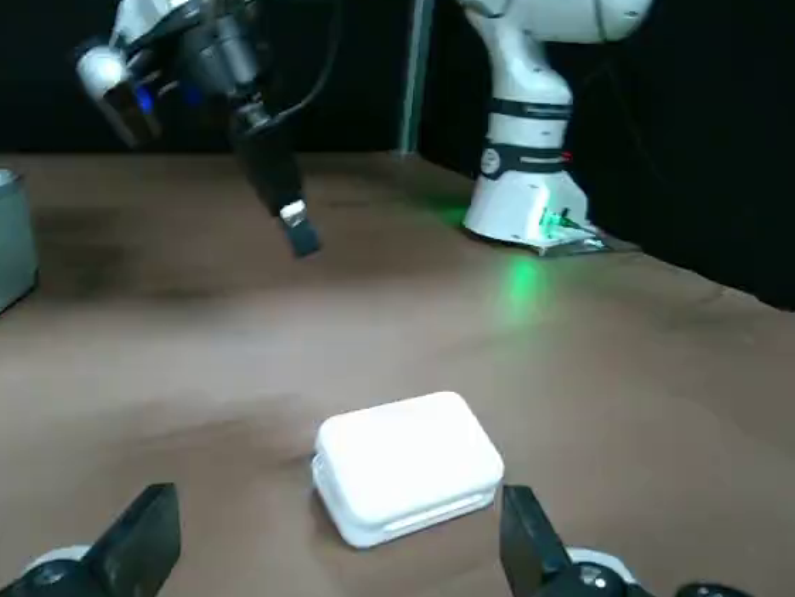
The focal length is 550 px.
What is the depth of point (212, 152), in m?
1.280
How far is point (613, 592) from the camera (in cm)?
9.2
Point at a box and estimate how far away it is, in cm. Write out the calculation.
Location: (408, 466)
Edge pixels: (319, 493), (486, 437)
Apparent size = √((486 − 319)² + (493 − 437)²) = 176 px
Actual size ≈ 11.1 cm
Depth = focal length × actual size / apparent size = 550 × 11.1 / 176 = 34.7 cm
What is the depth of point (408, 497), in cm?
31.5
